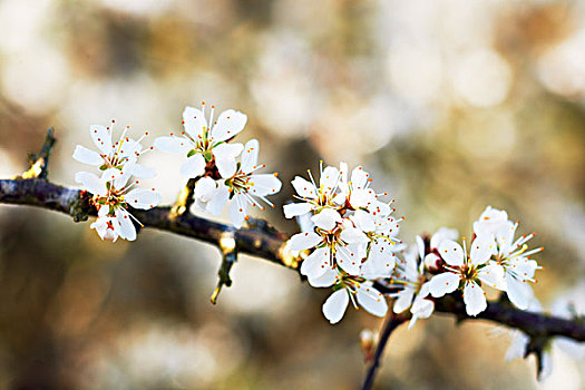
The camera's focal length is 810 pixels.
Is the white petal at (173, 145) out past 300 millimetres from the camera? No
I'd like the distance from the camera to pixel (449, 306). Tell me briefly. Close to 137 millimetres.
I'd like the distance from the camera to the white blossom at (510, 254). Tell me briefly. About 134 millimetres.
distance from the white petal at (173, 145) to the white blossom at (510, 254)? Answer in a sentence. My estimate is 58 millimetres.
How far is pixel (449, 306) to pixel (120, 218)? Tell me briefly. About 56 millimetres apart.
Range to pixel (108, 200)? Tell me briefly. 125 millimetres, roughly.
Estimate the camera's range to pixel (260, 251). Answer in a sentence. That's 135 millimetres.
What's the 3D distance pixel (260, 251) to pixel (108, 200)? Tell me briefly. ~26 millimetres
